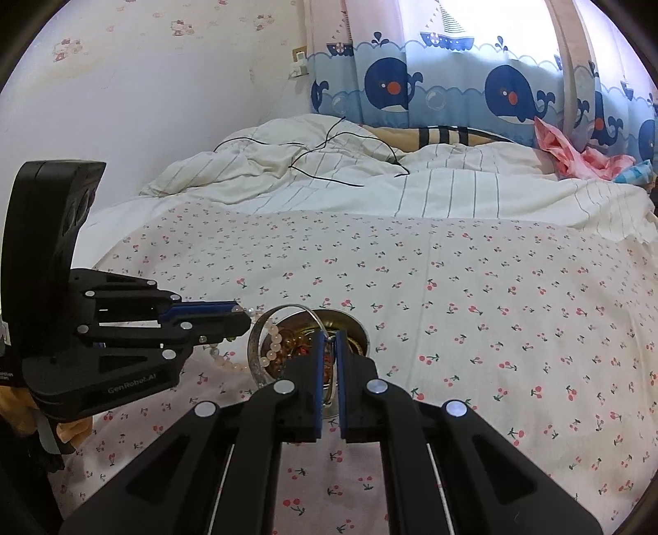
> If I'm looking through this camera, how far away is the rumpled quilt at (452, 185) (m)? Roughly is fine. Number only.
0.49
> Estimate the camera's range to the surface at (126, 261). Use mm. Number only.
369
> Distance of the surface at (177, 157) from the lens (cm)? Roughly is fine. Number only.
70
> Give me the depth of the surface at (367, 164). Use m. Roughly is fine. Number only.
0.71
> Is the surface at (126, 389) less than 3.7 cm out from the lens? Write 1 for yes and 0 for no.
0
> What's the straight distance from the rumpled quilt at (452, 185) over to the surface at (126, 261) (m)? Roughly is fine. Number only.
0.70
